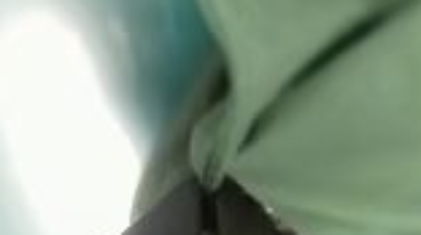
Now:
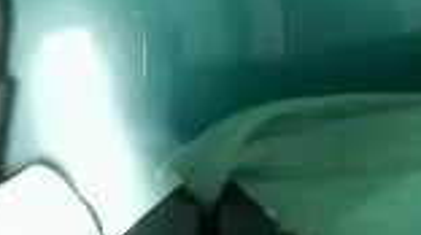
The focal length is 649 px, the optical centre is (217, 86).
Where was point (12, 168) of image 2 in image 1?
out of view
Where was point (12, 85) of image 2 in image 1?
out of view
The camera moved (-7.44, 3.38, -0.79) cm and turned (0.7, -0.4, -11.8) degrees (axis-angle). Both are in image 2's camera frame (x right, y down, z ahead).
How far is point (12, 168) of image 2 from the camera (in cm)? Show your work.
In image 1: out of view, so can't triangulate
Estimated depth: about 35.4 cm
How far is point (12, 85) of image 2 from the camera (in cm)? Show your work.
In image 1: out of view, so can't triangulate
Estimated depth: about 35.3 cm
